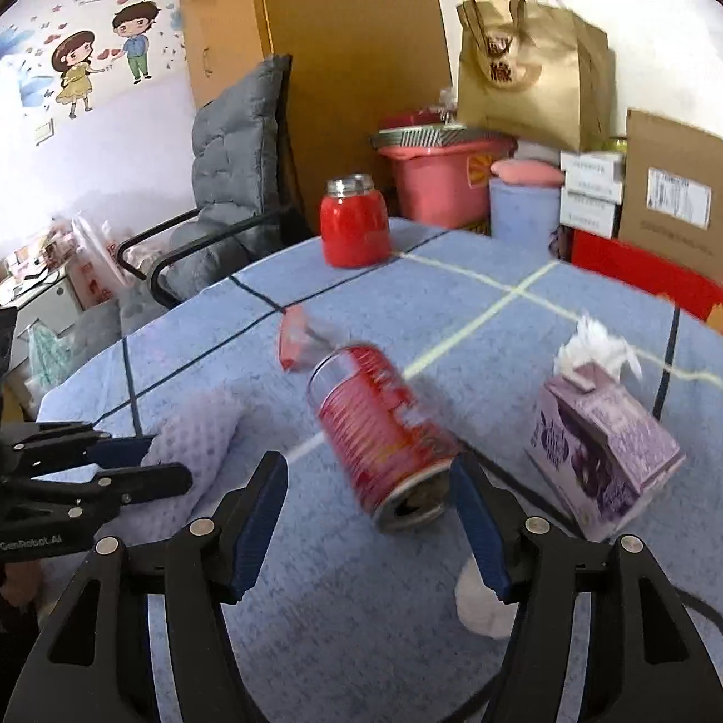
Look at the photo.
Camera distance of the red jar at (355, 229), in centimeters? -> 35.5 cm
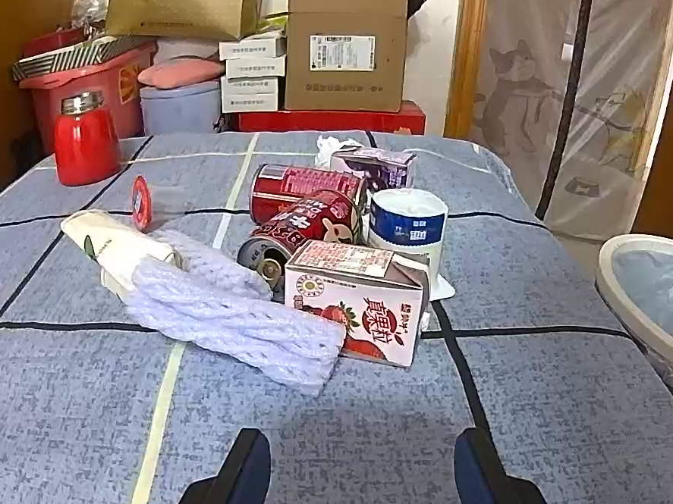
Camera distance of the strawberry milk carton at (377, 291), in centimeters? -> 23.0 cm
